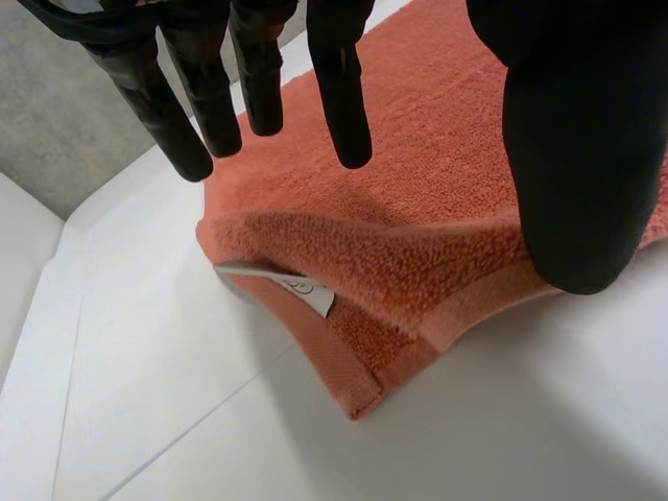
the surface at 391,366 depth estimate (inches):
5.9
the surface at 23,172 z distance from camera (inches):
22.1
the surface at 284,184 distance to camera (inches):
11.1
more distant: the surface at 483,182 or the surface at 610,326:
surface at 483,182
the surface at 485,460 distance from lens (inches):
4.7
